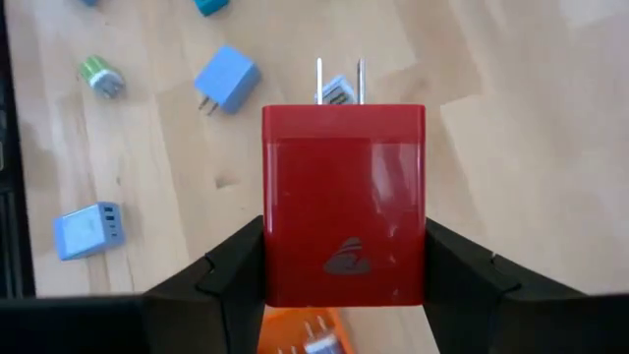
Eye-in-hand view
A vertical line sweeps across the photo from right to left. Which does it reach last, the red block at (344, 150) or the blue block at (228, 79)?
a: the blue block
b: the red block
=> a
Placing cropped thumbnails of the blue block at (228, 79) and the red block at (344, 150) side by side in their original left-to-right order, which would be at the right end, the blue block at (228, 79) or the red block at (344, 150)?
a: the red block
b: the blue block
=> a
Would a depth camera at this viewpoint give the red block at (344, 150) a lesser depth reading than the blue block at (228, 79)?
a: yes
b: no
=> a
